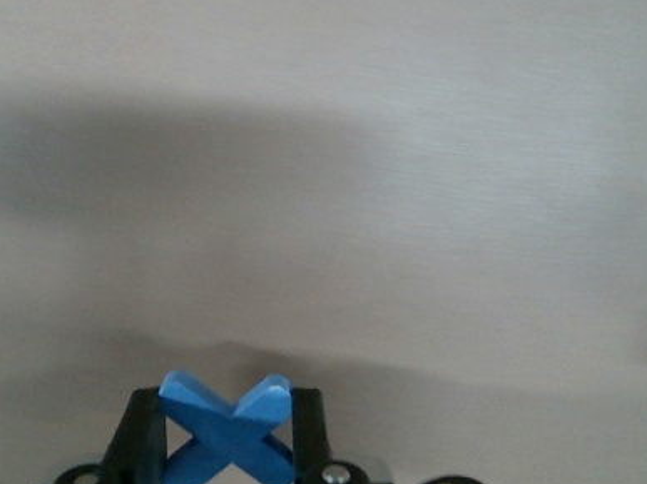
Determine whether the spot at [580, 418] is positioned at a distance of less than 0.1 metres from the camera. nope
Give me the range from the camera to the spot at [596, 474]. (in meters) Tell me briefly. The range from the camera to the spot at [596, 474] is 0.199 metres.
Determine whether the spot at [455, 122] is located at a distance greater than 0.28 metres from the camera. nope
